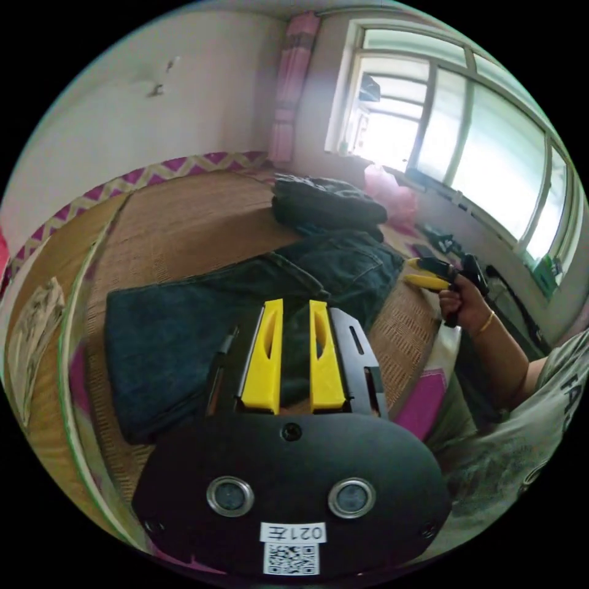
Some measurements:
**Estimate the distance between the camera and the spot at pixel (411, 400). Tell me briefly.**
It's about 21.2 centimeters away.

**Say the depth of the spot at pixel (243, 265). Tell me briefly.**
Its depth is about 34.5 centimeters.

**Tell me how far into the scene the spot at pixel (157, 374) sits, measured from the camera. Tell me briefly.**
17.6 centimeters.

